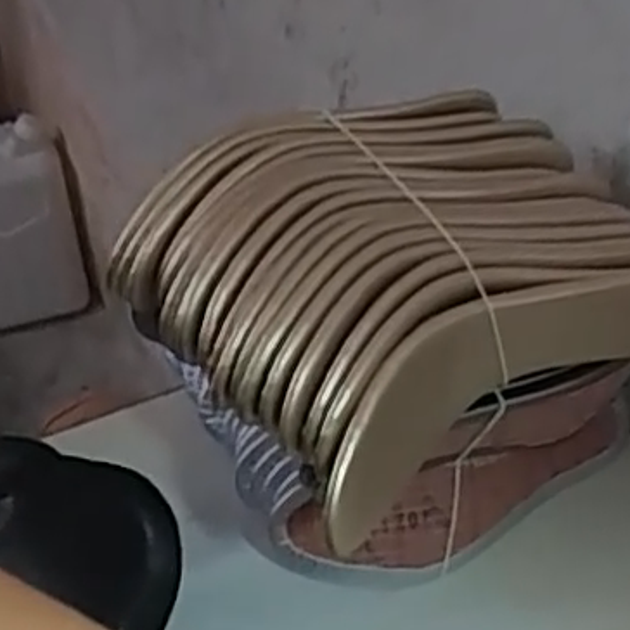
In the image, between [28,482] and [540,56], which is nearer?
[28,482]

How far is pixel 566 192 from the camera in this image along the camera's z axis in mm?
505

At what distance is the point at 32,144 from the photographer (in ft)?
5.73

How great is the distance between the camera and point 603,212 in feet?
1.61

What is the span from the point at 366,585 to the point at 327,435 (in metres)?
0.17

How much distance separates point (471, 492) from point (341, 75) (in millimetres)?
408

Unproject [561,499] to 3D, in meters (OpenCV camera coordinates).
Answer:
(0.142, 0.106, 0.596)

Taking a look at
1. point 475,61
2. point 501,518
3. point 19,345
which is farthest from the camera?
point 19,345

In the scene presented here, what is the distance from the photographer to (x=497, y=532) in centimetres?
57.3

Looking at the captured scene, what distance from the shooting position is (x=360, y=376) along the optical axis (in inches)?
16.31

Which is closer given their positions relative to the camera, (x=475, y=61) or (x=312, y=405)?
(x=312, y=405)

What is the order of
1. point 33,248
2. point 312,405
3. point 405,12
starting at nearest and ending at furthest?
point 312,405
point 405,12
point 33,248

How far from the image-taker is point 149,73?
1401 millimetres

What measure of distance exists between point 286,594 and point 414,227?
8.51 inches

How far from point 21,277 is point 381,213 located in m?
1.42

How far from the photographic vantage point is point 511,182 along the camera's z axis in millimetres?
514

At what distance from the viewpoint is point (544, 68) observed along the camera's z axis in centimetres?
59.8

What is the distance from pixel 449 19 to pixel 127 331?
1297 mm

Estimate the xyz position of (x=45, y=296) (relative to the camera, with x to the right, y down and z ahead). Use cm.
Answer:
(-45.6, -2.8, 182.9)

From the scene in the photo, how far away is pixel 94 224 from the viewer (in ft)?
5.68

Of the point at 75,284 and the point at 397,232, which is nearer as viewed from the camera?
the point at 397,232

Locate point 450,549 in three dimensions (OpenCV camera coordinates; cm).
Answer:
(7.2, 12.3, 54.6)

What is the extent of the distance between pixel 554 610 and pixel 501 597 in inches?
1.13
